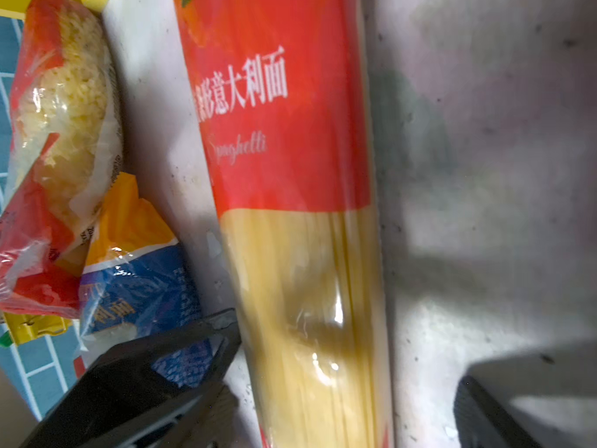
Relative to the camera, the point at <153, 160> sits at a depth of 0.249 m.
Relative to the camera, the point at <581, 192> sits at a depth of 0.057 m.
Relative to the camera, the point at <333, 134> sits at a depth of 0.072 m.
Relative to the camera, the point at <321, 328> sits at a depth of 0.085 m.
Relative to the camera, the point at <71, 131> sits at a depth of 0.219 m.
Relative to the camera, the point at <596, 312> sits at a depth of 0.059 m.
